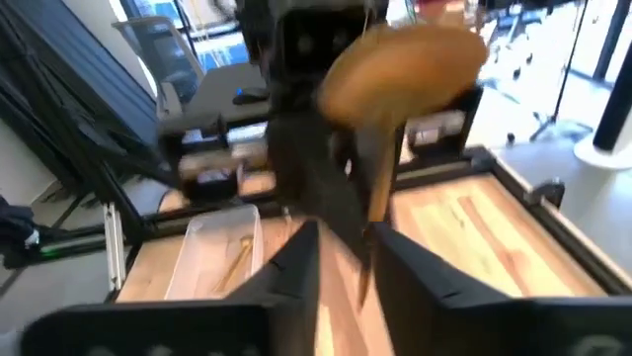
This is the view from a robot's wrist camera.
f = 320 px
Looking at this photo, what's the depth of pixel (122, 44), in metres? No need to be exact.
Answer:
2.8
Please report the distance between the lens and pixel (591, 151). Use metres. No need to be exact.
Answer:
1.9
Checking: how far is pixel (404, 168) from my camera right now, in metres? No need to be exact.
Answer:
0.7
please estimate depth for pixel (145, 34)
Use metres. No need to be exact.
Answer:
1.9
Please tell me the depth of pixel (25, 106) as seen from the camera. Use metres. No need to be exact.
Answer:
2.2
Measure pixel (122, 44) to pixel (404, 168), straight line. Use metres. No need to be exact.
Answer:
3.1
